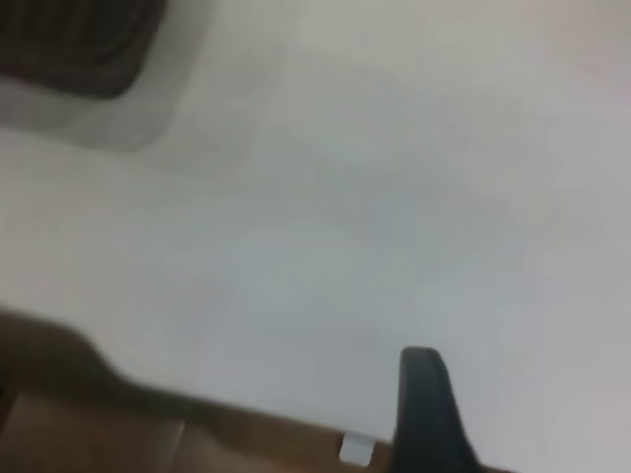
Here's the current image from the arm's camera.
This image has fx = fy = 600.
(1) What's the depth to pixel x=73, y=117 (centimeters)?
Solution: 45.0 centimeters, roughly.
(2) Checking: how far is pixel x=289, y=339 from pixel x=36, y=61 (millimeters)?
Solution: Roughly 234 millimeters in a straight line.
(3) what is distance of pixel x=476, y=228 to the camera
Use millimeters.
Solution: Roughly 448 millimeters.
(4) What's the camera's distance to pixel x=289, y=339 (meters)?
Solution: I'd estimate 0.411 meters.
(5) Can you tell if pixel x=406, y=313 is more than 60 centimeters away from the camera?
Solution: no
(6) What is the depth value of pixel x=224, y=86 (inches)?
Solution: The depth is 18.5 inches.
